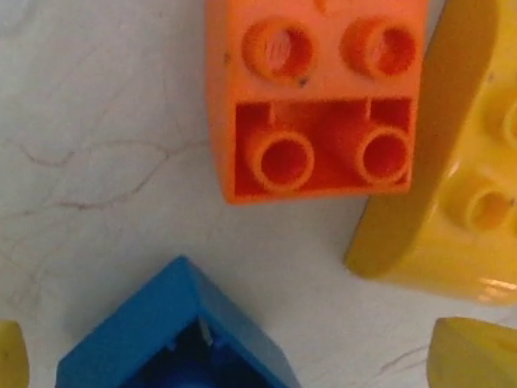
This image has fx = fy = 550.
If this photo were cut into a left photo and a right photo, which one, left or right, would the yellow brick at (x=503, y=167) mostly fit into? Format: JSON
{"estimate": "right"}
Which side of the yellow brick at (x=503, y=167), right or left from the camera's view, can a gripper come in from sideways with no risk of bumping the long orange brick at (x=326, y=11)? Format: JSON
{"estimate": "right"}
